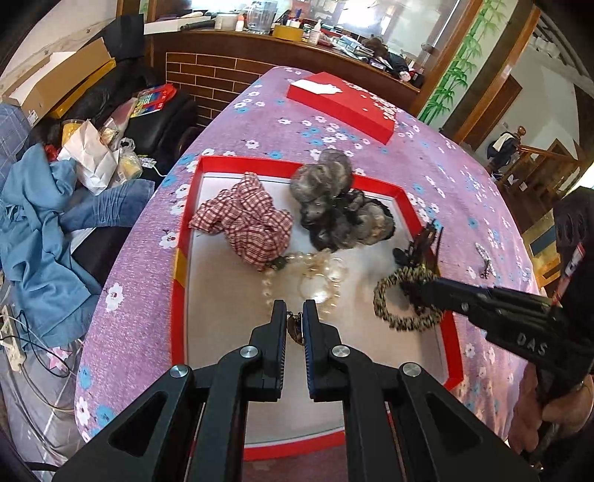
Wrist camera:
**Question:** Is the spot at column 296, row 269 further back in the scene than the spot at column 413, row 112?
**Answer:** No

**Question:** From where the camera stands, is the spot at column 402, row 367 or the spot at column 183, row 161 closer?
**Answer:** spot at column 402, row 367

**Question:** From the viewpoint of this shot, is the spot at column 274, row 337 under 20 centimetres away?
**Answer:** Yes

